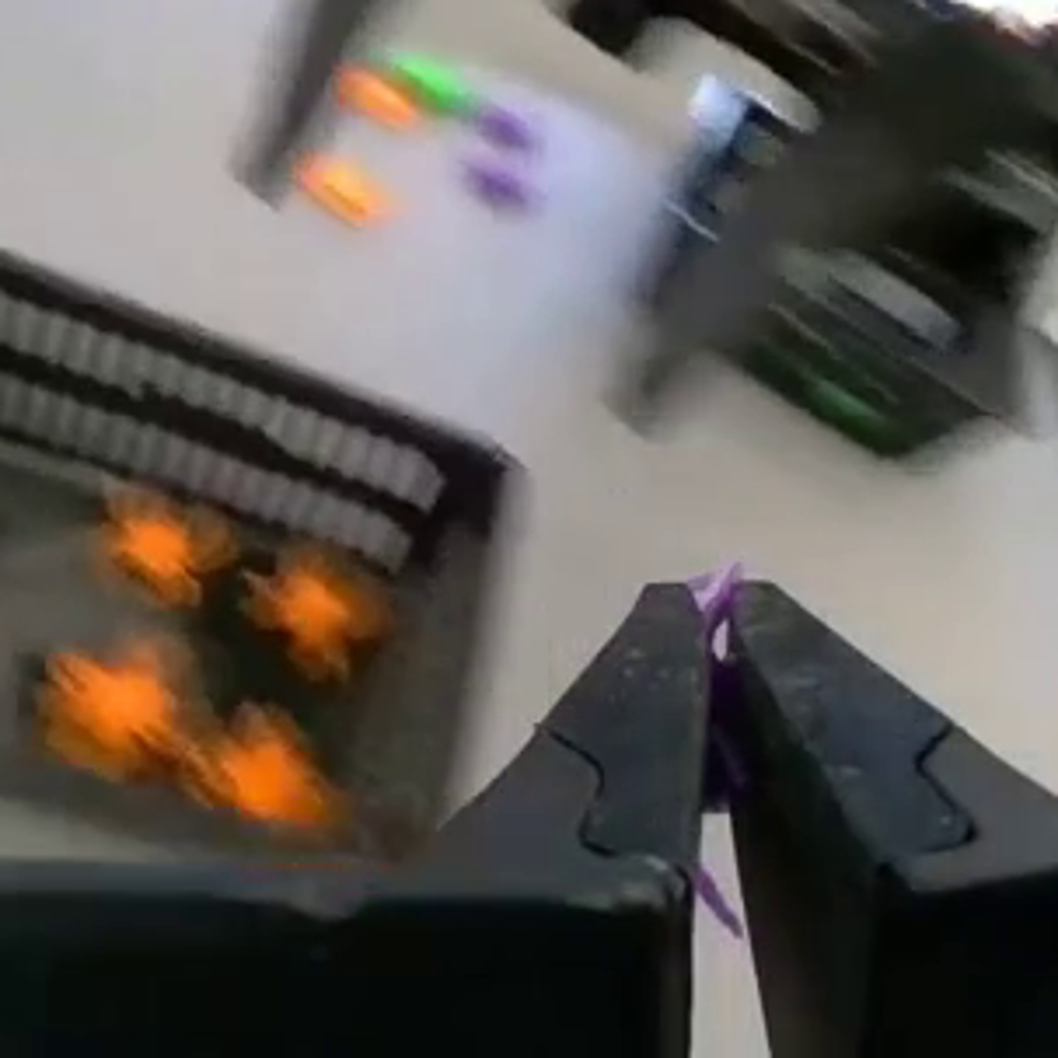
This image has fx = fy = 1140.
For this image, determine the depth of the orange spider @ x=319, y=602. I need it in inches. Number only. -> 11.6
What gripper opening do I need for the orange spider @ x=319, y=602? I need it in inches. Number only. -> 1.1
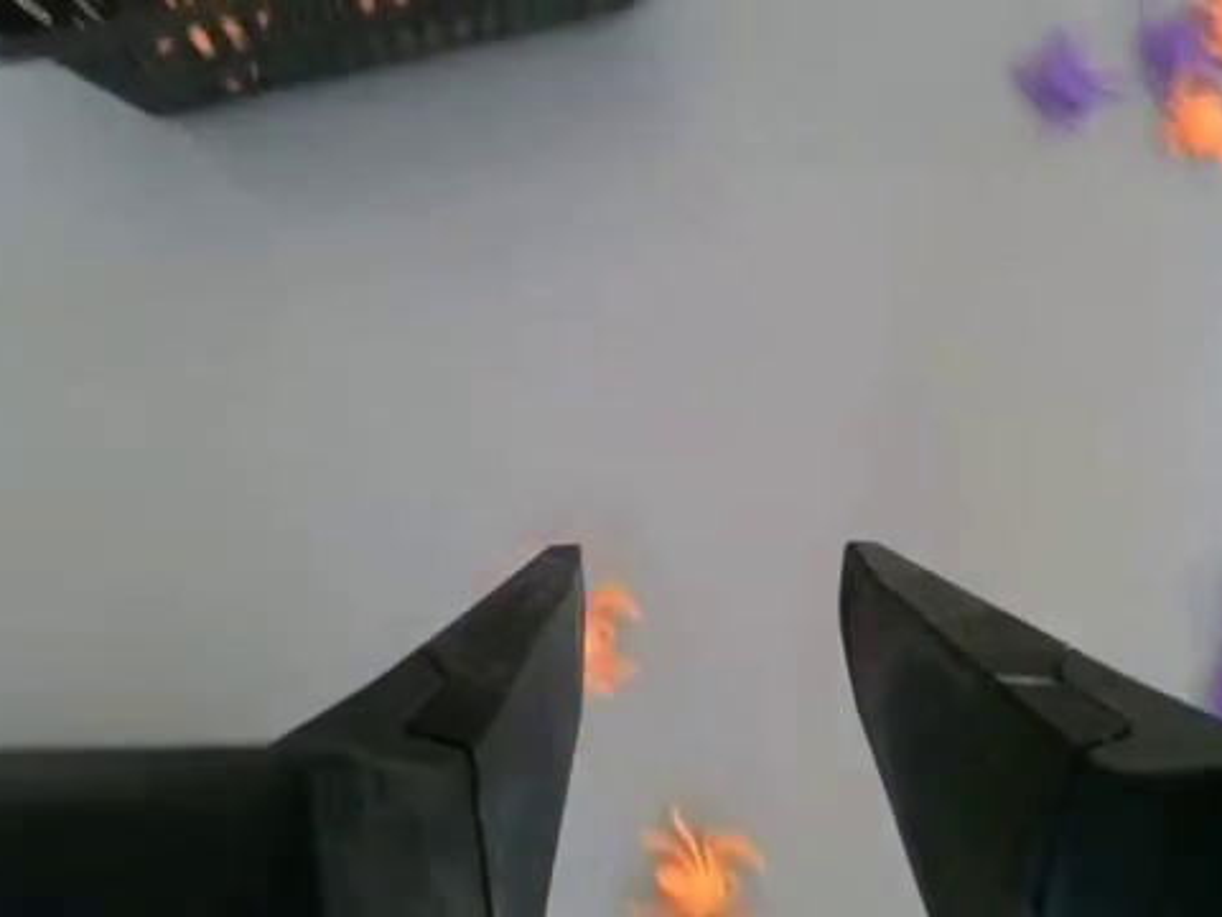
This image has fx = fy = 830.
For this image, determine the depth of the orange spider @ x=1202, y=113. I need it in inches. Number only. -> 9.9
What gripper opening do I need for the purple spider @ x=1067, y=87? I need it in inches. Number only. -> 1.0
